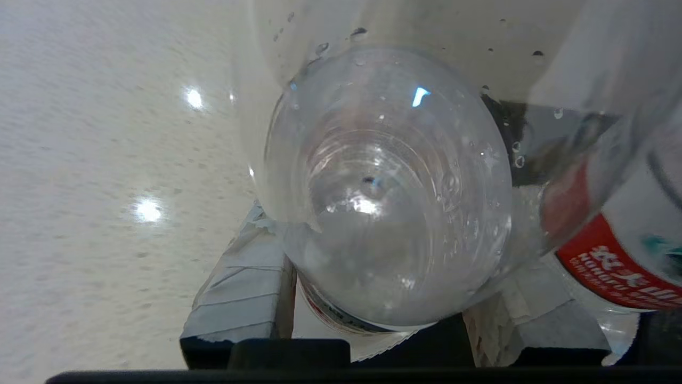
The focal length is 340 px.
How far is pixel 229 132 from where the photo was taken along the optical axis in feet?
0.81

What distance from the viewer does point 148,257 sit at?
0.676 ft

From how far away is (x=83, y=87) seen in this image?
10.42 inches

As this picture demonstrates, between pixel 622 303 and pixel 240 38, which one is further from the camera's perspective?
pixel 240 38

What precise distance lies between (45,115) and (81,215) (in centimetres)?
9.6

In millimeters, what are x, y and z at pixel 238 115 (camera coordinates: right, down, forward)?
(-77, -58, 257)

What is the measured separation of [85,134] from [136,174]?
0.184ft

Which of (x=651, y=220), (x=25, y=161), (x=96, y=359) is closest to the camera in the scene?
(x=651, y=220)

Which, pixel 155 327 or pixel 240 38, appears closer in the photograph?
pixel 155 327

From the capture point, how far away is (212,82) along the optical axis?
269mm

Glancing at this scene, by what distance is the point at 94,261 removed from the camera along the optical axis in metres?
0.20

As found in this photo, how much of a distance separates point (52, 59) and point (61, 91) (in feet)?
0.13

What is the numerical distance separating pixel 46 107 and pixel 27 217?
91mm

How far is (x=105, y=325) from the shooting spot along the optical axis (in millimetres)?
189

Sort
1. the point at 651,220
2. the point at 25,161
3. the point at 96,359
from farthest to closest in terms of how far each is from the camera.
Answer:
the point at 25,161 → the point at 96,359 → the point at 651,220

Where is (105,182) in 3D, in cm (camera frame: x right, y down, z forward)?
(-15.8, -0.7, 22.8)

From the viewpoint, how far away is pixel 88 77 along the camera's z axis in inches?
10.60

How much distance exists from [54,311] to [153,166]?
0.10 meters

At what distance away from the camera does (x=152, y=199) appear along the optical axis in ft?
0.73

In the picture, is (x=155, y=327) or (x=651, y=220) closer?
(x=651, y=220)

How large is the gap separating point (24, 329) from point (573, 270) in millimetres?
276

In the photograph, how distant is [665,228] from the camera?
10.0cm

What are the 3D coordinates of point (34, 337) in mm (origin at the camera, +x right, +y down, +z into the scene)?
(-167, 79, 186)
